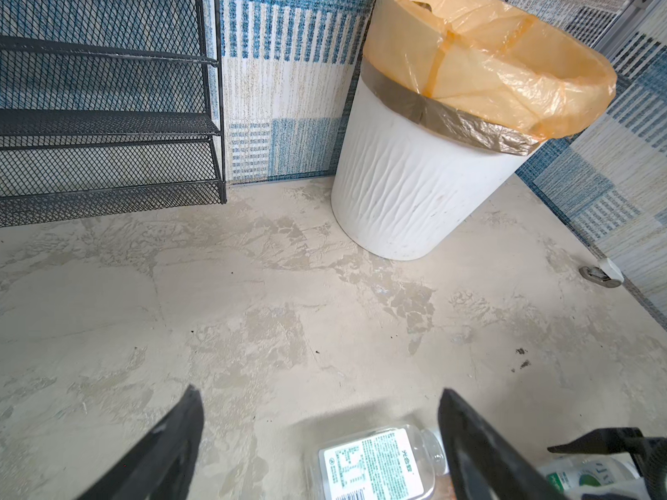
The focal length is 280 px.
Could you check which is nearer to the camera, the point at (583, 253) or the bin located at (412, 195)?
The bin located at (412, 195).

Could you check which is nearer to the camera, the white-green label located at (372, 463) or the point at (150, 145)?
The white-green label located at (372, 463).

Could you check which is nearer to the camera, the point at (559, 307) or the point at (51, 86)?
The point at (51, 86).

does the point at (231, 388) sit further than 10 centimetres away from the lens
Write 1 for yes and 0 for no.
1

